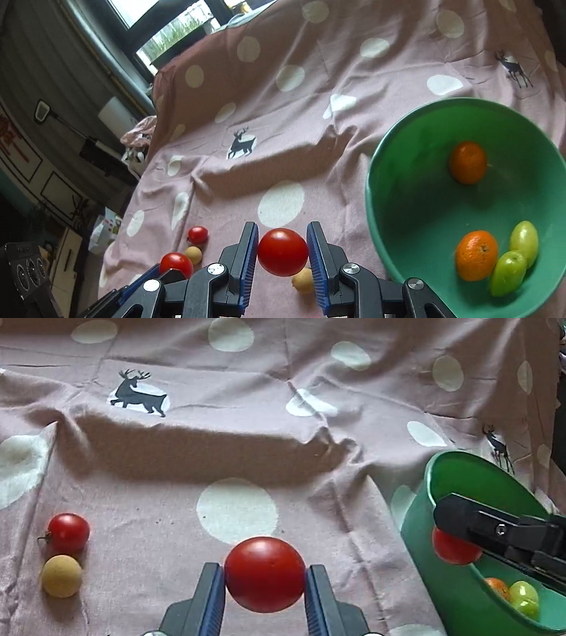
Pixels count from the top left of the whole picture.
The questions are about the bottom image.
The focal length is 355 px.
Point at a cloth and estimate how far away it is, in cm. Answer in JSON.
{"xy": [245, 433], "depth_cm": 31.2}
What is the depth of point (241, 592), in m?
0.12
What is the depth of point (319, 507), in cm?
31.0
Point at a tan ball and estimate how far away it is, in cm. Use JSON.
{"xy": [61, 576], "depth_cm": 18.2}
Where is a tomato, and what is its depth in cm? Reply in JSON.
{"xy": [265, 574], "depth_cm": 11.6}
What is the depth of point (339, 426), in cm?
39.0
